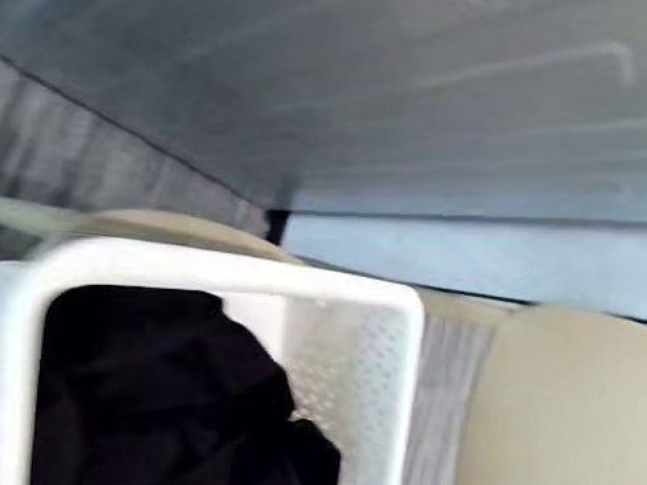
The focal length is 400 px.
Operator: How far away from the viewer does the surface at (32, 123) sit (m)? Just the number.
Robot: 0.615
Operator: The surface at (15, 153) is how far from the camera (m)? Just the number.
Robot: 0.594
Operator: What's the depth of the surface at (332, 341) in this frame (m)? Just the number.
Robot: 0.439
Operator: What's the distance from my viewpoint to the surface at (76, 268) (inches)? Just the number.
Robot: 7.1
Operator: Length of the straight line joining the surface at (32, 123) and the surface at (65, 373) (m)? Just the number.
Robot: 0.575
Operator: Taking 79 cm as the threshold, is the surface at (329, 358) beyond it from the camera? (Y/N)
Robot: N
